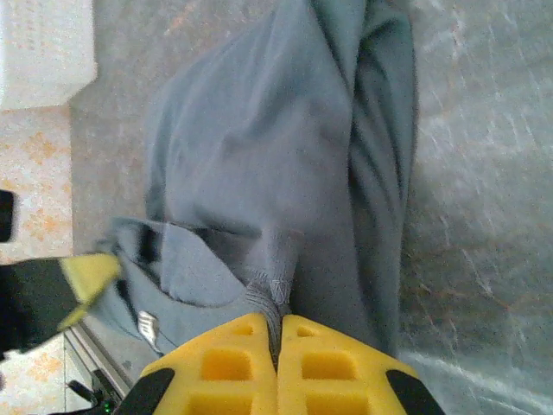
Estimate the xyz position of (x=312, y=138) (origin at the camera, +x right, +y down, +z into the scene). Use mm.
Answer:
(14, -30, 152)

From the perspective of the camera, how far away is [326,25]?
15.9cm

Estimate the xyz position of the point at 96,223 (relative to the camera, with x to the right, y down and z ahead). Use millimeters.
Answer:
(-269, 28, 492)

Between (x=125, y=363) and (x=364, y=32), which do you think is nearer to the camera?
(x=364, y=32)

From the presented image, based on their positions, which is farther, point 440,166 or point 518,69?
point 440,166

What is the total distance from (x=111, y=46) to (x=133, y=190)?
0.190 metres

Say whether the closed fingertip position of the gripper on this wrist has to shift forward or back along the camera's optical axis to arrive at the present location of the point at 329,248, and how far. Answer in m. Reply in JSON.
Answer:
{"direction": "forward", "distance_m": 0.043}

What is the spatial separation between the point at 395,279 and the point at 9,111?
27.64 inches

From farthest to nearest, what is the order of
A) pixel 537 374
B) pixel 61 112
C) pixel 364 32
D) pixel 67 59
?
1. pixel 61 112
2. pixel 67 59
3. pixel 364 32
4. pixel 537 374

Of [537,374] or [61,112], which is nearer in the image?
[537,374]

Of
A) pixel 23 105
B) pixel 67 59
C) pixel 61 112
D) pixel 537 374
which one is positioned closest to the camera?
pixel 537 374

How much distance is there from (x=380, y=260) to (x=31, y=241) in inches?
27.18

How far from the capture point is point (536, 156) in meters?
0.120

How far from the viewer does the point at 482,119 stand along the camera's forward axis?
0.431 feet

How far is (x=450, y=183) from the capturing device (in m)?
0.141

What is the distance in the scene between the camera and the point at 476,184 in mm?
134

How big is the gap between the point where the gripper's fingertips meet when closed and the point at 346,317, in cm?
4.8

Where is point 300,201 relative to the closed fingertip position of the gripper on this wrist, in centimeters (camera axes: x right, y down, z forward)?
(0.8, -3.6, 4.9)

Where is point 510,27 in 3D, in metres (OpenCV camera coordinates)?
(0.085, -0.066, 0.124)

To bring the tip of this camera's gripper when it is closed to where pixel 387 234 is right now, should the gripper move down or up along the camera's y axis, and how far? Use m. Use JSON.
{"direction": "up", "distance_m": 0.022}

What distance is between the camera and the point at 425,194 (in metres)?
0.148

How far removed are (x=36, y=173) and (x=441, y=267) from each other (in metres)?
0.704

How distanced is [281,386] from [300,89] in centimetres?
13.7

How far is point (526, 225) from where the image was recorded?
0.123 m

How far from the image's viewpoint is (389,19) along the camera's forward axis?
0.491ft

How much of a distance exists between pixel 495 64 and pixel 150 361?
0.410m

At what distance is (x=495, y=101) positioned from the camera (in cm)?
12.8
